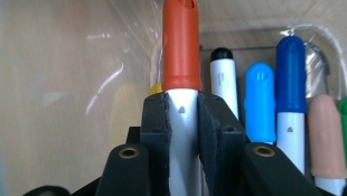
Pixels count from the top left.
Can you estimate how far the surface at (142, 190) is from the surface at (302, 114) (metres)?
~0.120 meters

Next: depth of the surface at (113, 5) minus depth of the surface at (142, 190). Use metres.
~0.126 meters

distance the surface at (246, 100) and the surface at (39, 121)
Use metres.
~0.145 meters

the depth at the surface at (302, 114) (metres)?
~0.143 meters

